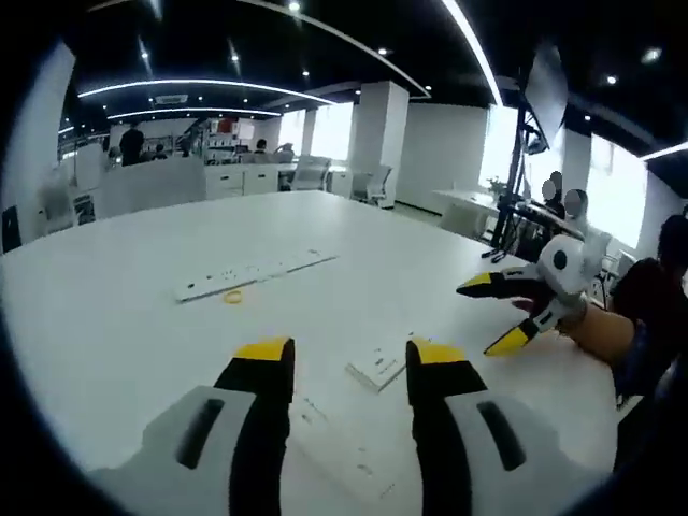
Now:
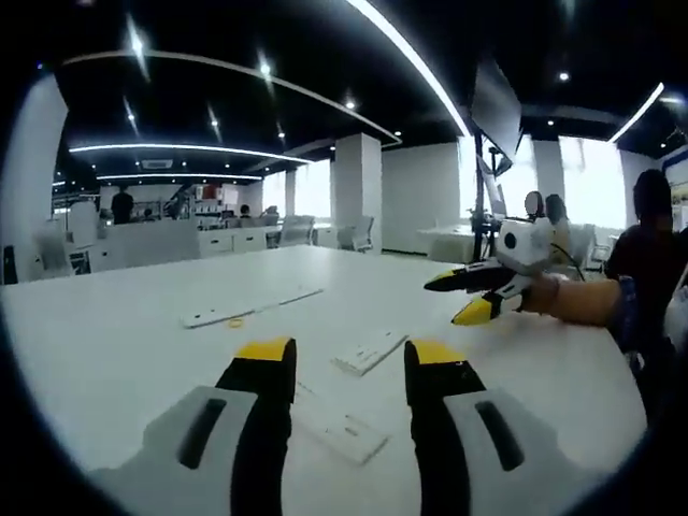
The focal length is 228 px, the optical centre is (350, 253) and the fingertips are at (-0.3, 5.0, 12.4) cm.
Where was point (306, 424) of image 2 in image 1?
[316, 457]
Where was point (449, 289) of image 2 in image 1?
[481, 296]
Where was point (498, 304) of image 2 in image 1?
[532, 336]
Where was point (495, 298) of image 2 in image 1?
[530, 329]
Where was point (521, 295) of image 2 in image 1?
[556, 325]
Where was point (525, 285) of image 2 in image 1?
[561, 315]
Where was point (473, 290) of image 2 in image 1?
[503, 296]
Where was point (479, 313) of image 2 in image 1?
[513, 346]
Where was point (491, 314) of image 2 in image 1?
[523, 345]
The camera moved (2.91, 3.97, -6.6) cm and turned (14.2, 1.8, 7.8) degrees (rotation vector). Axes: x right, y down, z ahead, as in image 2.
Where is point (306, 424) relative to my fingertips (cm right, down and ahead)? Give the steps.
In image 1: (316, 457)
Lens distortion: too large to triangulate
Depth ≈ 13.8 cm
Right of the camera ≈ -3.4 cm
Down from the camera ≈ 13.3 cm
Offset = (right, down, depth) − fingertips = (-3.4, 13.3, 13.8) − (-0.3, 5.0, 12.4) = (-3.1, 8.3, 1.4) cm
Between the fingers? no
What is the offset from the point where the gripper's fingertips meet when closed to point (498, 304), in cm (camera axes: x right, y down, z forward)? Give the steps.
In image 1: (532, 336)
Lens distortion: too large to triangulate
Depth ≈ 22.9 cm
Right of the camera ≈ 17.9 cm
Down from the camera ≈ 6.2 cm
Offset = (right, down, depth) − fingertips = (17.9, 6.2, 22.9) − (-0.3, 5.0, 12.4) = (18.2, 1.2, 10.5) cm
Between the fingers? no
